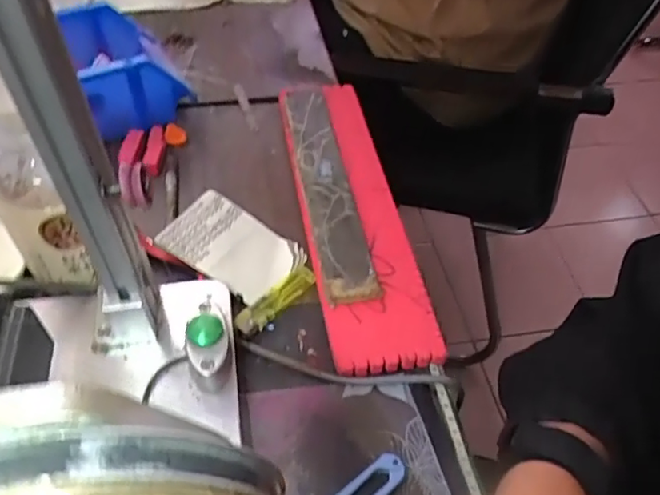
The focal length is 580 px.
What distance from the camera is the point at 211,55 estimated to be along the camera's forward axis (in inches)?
26.01

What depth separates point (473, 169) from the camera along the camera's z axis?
87.2 centimetres

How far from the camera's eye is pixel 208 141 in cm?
58.0

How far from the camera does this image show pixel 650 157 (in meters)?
1.597

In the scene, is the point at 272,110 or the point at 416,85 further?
the point at 416,85

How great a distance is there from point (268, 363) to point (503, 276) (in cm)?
100.4

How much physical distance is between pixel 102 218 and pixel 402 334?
0.218m

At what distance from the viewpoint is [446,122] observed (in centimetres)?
81.6

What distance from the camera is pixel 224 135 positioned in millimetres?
588

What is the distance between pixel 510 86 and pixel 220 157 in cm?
39.3

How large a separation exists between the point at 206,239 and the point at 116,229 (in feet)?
0.458

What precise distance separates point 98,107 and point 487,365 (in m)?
0.884

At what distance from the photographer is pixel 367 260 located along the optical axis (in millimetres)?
463

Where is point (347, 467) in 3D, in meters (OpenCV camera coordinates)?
(0.011, 0.142, 0.360)

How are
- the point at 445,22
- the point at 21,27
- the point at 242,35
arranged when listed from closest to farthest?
the point at 21,27
the point at 242,35
the point at 445,22

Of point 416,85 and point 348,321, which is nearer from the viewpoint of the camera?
point 348,321

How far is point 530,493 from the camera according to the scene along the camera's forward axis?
27.3 centimetres

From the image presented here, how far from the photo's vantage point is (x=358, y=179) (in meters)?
0.530

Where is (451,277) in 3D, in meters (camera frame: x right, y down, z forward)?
(0.293, 0.073, 1.380)

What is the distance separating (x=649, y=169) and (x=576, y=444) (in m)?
1.513

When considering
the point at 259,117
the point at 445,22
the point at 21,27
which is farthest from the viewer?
the point at 445,22

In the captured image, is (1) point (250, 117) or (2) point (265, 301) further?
(1) point (250, 117)

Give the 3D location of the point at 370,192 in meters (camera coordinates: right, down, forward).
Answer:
(0.037, -0.048, 0.521)
